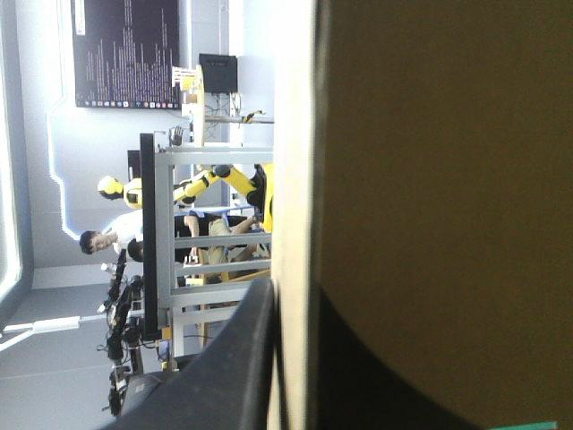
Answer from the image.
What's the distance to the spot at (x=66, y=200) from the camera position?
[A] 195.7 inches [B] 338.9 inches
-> A
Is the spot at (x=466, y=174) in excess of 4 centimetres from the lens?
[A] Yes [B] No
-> A
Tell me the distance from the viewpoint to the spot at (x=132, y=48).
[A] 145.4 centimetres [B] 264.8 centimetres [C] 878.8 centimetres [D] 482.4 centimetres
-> D
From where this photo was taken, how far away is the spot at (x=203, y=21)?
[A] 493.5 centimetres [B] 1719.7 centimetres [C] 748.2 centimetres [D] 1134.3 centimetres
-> A
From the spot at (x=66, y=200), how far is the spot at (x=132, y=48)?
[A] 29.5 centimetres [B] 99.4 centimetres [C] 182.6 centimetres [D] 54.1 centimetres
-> C
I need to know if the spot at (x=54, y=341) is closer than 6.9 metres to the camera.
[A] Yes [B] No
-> A
